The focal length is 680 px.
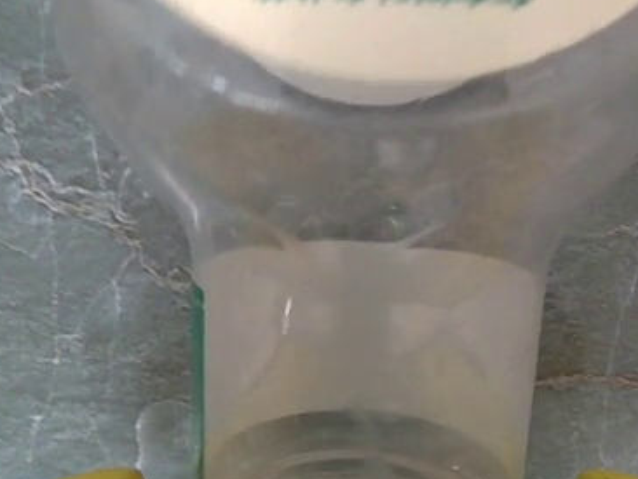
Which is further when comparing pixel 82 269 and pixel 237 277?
pixel 82 269

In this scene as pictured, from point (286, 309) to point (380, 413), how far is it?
0.015m

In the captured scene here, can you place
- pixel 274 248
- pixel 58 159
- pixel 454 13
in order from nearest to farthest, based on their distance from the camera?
pixel 454 13
pixel 274 248
pixel 58 159

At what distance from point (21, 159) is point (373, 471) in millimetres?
76

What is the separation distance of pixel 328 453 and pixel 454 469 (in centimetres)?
1.4

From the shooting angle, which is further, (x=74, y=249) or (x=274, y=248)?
(x=74, y=249)

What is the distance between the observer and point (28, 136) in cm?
11.2

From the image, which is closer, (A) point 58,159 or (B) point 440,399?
(B) point 440,399

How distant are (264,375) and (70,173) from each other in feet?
0.189

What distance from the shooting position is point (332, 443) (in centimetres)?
7.3

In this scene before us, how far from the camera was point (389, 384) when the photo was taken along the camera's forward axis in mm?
71

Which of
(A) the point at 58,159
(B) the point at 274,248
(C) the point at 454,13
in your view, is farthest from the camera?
(A) the point at 58,159

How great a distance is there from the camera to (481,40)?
0.047m

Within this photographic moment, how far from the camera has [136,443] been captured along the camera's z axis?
0.382ft

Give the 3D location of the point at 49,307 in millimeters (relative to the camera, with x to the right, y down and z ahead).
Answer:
(-44, 11, 115)

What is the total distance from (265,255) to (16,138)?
2.47 inches

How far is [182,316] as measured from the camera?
0.114 metres

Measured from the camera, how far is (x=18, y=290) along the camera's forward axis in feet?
0.376

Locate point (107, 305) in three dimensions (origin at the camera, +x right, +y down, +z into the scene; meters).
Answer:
(-0.035, 0.011, 0.114)

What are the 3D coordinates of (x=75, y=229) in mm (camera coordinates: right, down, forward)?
(-39, -2, 113)

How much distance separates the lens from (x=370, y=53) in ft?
0.157

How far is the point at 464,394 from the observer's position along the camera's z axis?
0.072 m
